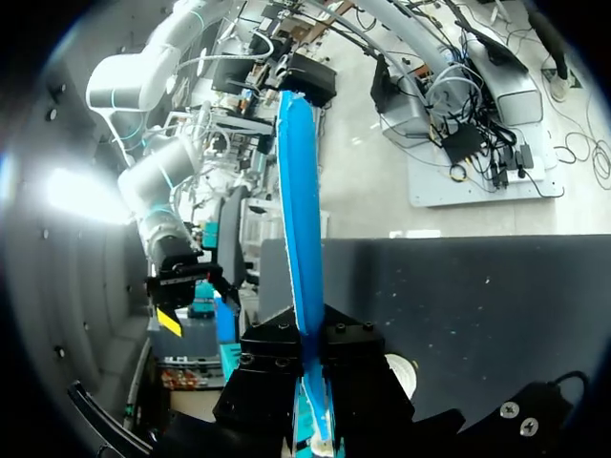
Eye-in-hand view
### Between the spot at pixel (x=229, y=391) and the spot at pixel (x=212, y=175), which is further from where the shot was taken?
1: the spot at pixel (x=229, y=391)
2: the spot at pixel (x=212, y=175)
2

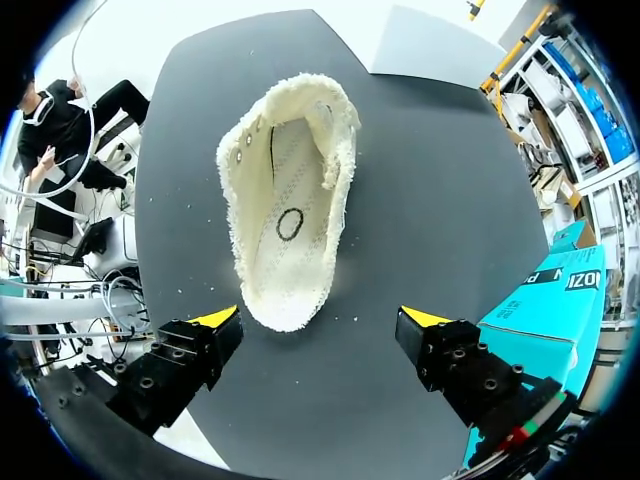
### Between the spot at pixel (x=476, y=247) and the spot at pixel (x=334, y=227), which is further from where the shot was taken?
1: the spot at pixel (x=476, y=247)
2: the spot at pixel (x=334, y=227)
1

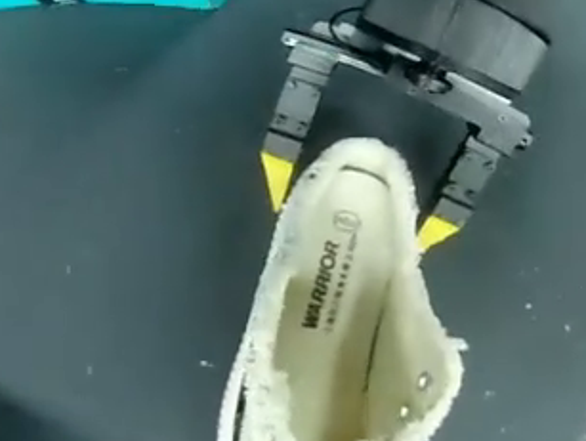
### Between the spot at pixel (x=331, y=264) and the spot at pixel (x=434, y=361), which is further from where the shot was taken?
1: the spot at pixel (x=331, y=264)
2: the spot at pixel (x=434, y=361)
1

